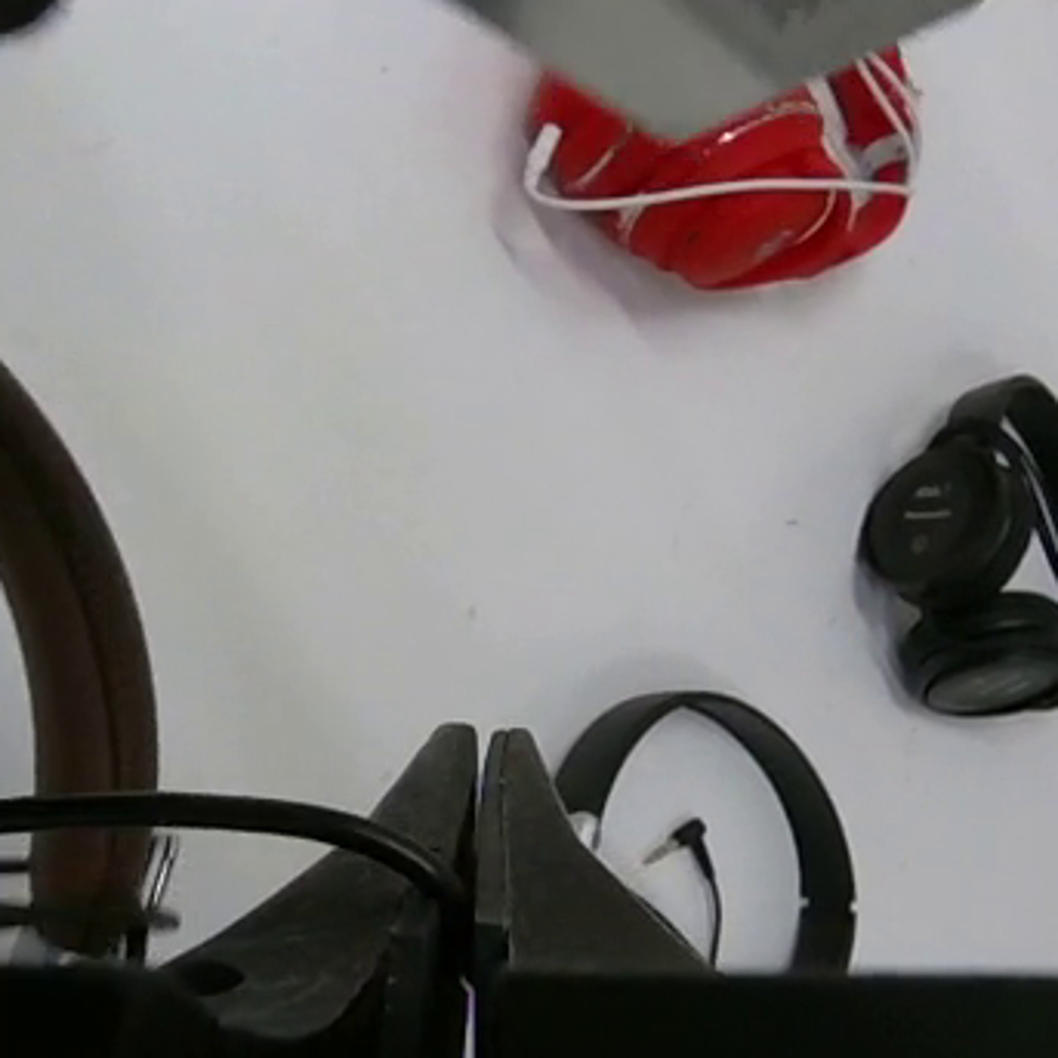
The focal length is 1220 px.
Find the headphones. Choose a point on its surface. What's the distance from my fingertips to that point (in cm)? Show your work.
Where the fingertips would meet: pixel (482, 748), depth ~ 14.9 cm
Headphones: pixel (1000, 479), depth ~ 48.7 cm
Ahead = object depth - fingertip depth = 48.7 - 14.9 = 33.8 cm
Right of the fingertips ~ 19.5 cm
Down from the fingertips ~ -6.5 cm
Total distance = sqrt(ahead**2 + right**2 + down**2) = sqrt(33.8**2 + 19.5**2 + (-6.5)**2) = 39.6 cm
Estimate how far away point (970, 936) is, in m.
0.553
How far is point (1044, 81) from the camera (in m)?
0.627
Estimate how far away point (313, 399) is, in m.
0.387
